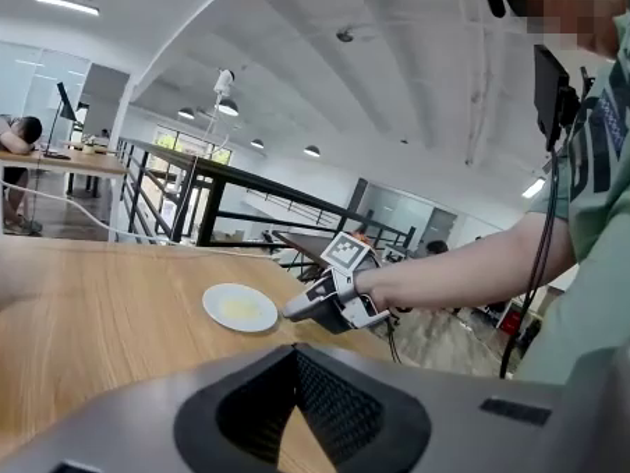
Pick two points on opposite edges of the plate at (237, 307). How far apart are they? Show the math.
Actual size ≈ 15.2 cm
Edge pixels: (203, 295), (276, 320)
Size in pixels = √((276 − 203)² + (320 − 295)²) = 77 px
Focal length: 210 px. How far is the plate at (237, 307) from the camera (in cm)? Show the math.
Distance from the camera = focal length × actual size ÷ size in pixels = 210 × 15.2 ÷ 77 = 41.5 cm
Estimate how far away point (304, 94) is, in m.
4.65
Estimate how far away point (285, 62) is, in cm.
357.7
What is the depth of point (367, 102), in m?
4.20
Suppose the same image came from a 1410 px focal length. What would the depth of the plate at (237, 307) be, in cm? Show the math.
Distance from the camera = focal length × actual size ÷ size in pixels = 1410 × 15.2 ÷ 77 = 278.3 cm
